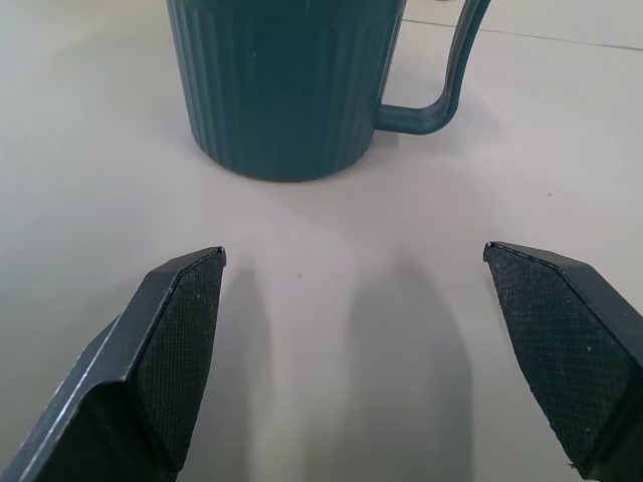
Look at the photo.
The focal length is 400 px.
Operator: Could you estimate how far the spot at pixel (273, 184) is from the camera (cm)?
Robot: 14.8
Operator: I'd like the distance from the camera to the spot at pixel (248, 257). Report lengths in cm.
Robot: 12.2
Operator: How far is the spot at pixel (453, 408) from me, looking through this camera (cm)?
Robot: 9.6
